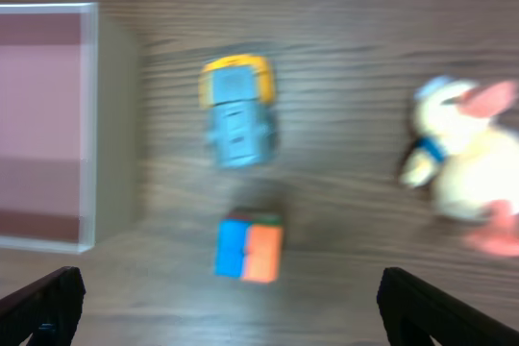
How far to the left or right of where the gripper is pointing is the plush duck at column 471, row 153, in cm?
I need to move sideways to line up with the plush duck at column 471, row 153, and the move is 18.4 cm right.

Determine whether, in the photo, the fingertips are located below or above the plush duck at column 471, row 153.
In the photo, the fingertips are below the plush duck at column 471, row 153.

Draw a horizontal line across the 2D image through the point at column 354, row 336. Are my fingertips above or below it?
The fingertips appear above the point at column 354, row 336 in the 2D image.

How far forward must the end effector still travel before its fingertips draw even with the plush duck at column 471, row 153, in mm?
For the fingertips to be even with the plush duck at column 471, row 153, the arm must advance 146 mm.

